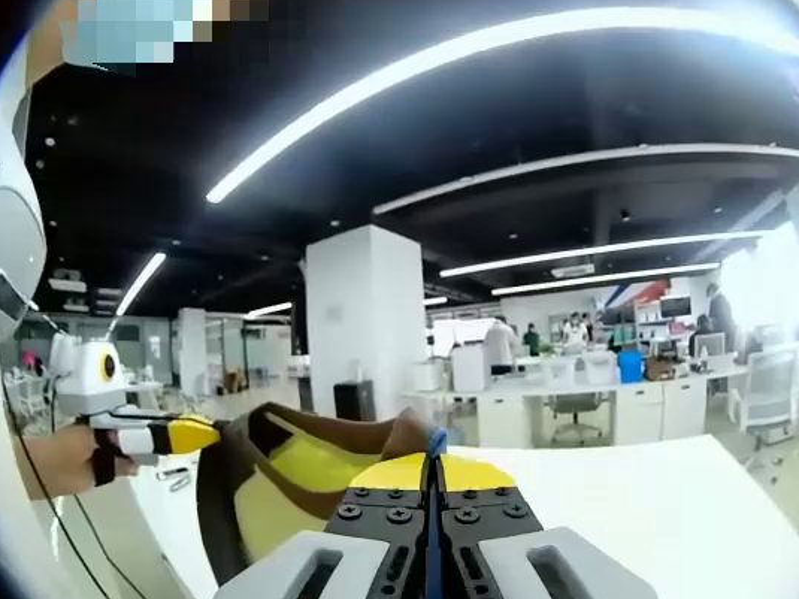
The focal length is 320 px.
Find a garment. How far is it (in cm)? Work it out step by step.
Position in the image: (502, 342)
Opposite edges: (501, 321), (501, 365)
Span in the image = 365 − 321 = 44 px
Actual span ≈ 62.1 cm
Depth = focal length × actual span ÷ span in the image = 320 × 62.1 ÷ 44 = 451.6 cm
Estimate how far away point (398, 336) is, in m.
3.425
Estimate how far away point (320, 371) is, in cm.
344.6
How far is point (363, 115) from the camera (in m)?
2.045
